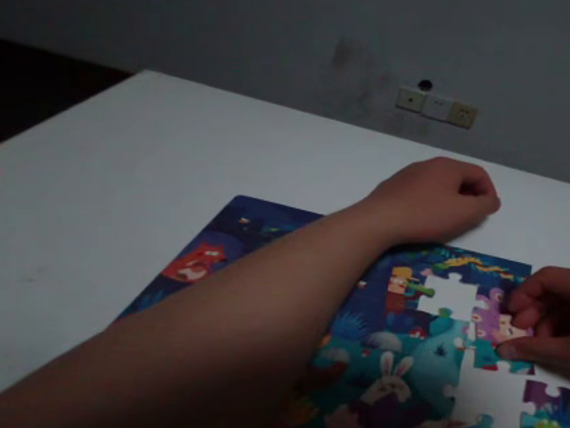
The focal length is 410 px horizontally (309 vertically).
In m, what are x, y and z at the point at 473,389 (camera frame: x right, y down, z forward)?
(0.116, 0.151, 0.230)

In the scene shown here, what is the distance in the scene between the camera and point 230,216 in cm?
36.8

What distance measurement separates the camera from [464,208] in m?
0.306

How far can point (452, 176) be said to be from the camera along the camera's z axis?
1.020 feet

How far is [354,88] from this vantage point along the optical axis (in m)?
1.321

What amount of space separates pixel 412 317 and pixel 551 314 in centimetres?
10.4

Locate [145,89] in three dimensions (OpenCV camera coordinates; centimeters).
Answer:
(-12.3, -15.5, 51.4)

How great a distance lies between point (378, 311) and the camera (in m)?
0.286

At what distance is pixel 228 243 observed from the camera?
343 mm

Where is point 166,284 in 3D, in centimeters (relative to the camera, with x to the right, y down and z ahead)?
(-7.6, 6.5, 31.5)

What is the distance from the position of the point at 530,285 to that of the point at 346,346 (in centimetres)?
13.9

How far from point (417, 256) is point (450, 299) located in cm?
5.8

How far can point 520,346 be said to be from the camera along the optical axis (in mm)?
233

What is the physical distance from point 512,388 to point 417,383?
6.8cm

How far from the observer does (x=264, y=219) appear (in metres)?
0.363

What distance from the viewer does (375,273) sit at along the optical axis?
12.37 inches
